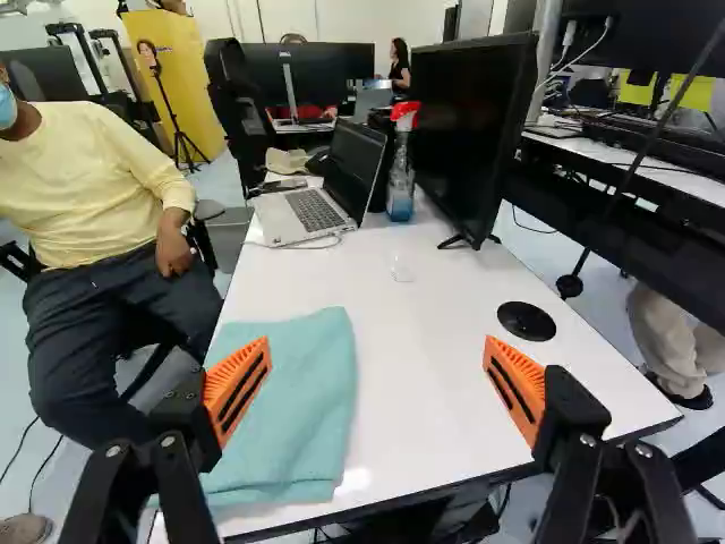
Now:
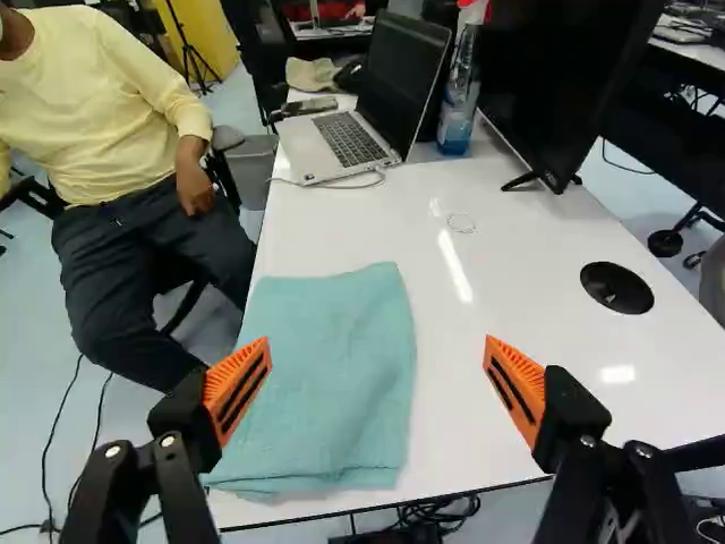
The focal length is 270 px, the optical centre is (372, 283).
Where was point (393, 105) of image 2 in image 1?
[349, 185]
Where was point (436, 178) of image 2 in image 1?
[385, 240]
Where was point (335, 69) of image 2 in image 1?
[307, 157]
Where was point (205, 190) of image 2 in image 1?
[183, 254]
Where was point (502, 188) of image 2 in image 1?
[438, 247]
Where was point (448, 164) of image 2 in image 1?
[394, 229]
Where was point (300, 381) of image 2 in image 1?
[253, 409]
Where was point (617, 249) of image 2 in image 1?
[527, 291]
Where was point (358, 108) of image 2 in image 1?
[324, 186]
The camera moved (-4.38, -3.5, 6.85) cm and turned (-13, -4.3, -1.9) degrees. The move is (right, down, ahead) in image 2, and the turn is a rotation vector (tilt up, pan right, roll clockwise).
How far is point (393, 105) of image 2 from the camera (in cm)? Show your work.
Same point in image 1: (349, 185)
Lens distortion: small
Corrected for the turn = (349, 185) rotated by (13, 4.3, 1.9) degrees = (373, 108)
Shift in x = 373 - 393 = -20 px
Pixels from centre = 373 - 372 = 1 px
Depth = (focal length * move right - pixels from centre * move ahead) / shift = (270 * (-4.38) - 1 * 6.85) / (-20) = (-1182.6 - 6.85) / (-20) = -1189.45 / (-20) = 59.5 cm
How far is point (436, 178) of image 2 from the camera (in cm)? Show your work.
Same point in image 1: (385, 240)
Lens distortion: small
Corrected for the turn = (385, 240) rotated by (13, 4.3, 1.9) degrees = (410, 174)
Shift in x = 410 - 436 = -26 px
Pixels from centre = 410 - 372 = 38 px
Depth = (focal length * move right - pixels from centre * move ahead) / shift = (270 * (-4.38) - 38 * 6.85) / (-26) = (-1182.6 - 260.3) / (-26) = -1442.9 / (-26) = 55.5 cm
